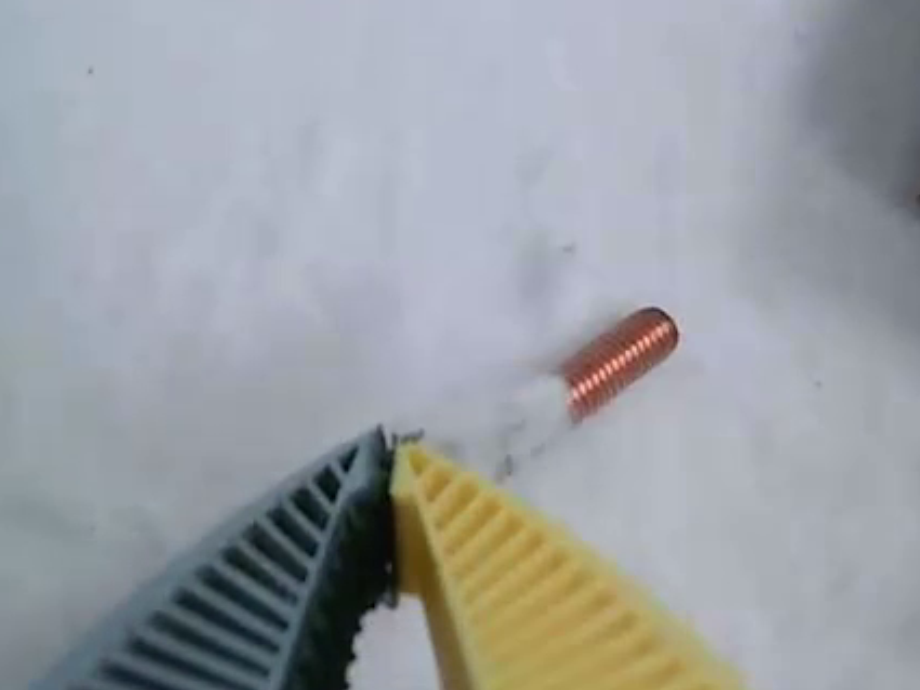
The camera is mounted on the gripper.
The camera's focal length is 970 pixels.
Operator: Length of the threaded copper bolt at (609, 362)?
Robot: 2.2 centimeters
